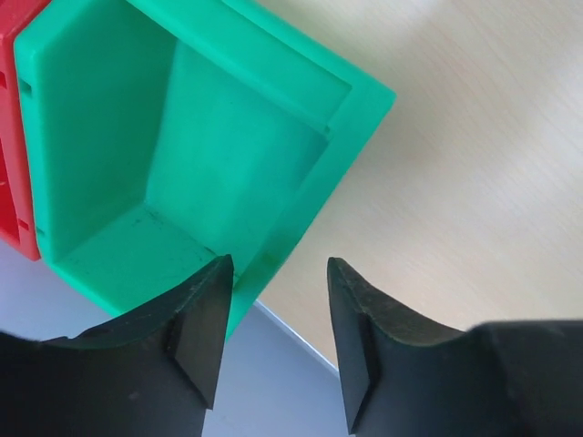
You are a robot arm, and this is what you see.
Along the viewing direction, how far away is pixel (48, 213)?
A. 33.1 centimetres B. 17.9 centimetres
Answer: B. 17.9 centimetres
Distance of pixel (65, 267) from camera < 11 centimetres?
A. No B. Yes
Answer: A. No
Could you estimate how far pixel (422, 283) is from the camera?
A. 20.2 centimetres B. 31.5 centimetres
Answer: A. 20.2 centimetres
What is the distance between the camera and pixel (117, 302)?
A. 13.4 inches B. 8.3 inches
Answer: B. 8.3 inches
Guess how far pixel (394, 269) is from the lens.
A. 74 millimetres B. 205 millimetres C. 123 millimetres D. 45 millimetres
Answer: B. 205 millimetres
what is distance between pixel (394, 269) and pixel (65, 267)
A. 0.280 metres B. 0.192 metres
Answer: B. 0.192 metres
